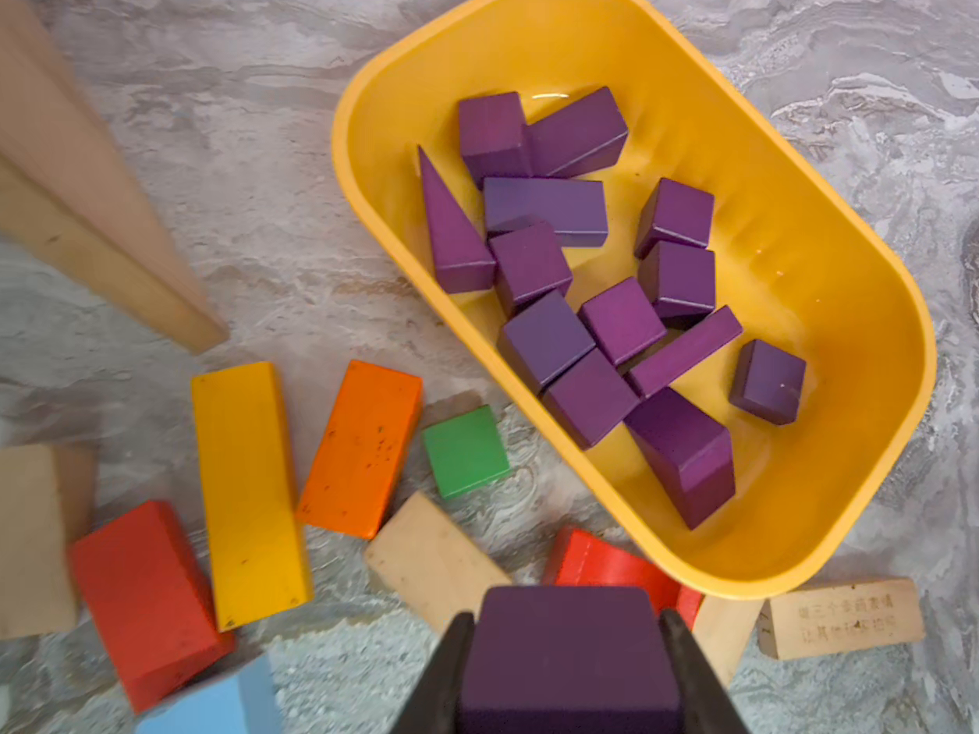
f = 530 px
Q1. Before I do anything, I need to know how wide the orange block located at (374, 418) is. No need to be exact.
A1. 3 centimetres

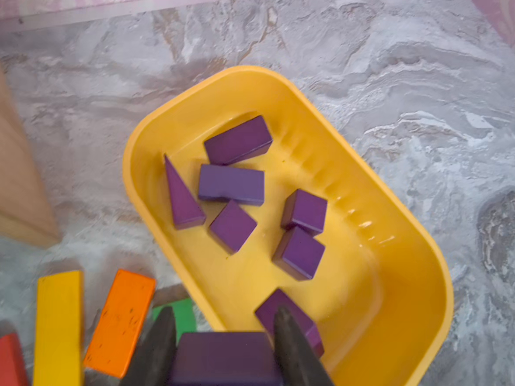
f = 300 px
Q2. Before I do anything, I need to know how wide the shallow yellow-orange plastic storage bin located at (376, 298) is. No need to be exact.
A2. 16 centimetres

